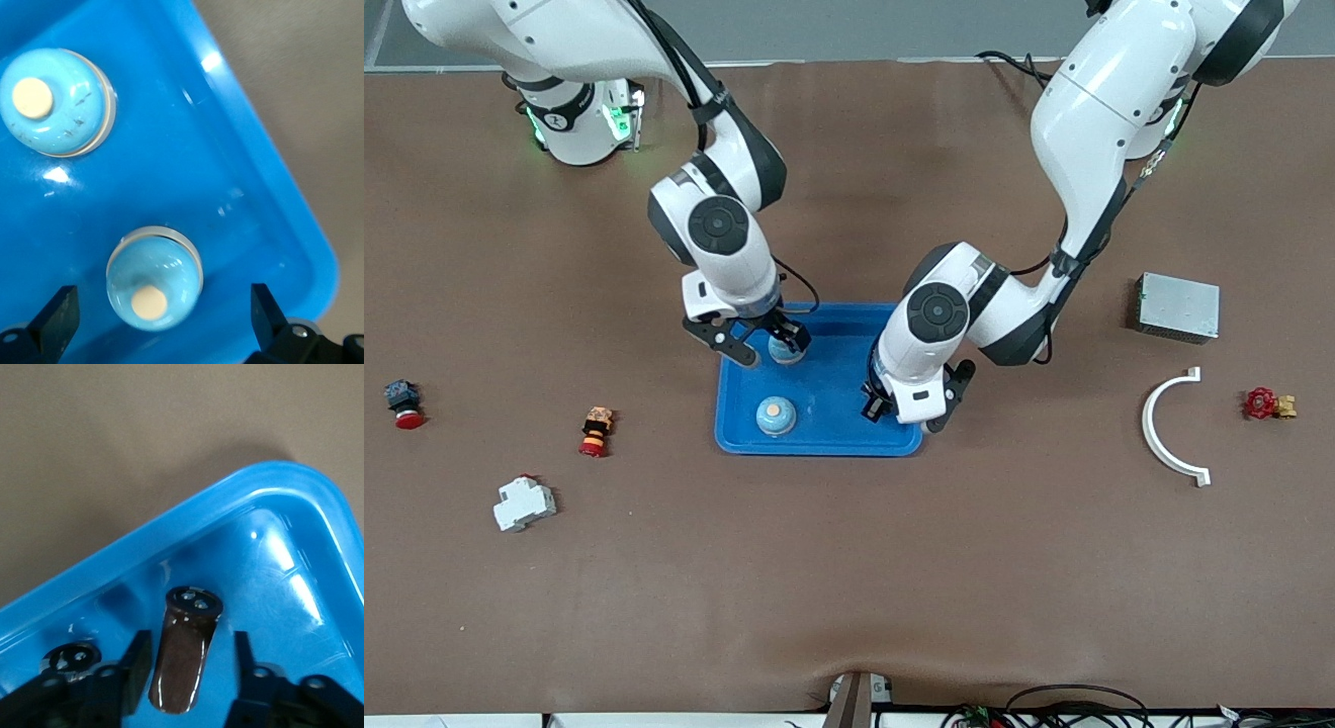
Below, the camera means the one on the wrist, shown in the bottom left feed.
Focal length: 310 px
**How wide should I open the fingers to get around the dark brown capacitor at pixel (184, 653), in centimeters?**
2.3

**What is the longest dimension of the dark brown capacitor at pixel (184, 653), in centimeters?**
6.4

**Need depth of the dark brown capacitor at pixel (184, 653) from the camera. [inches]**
5.7

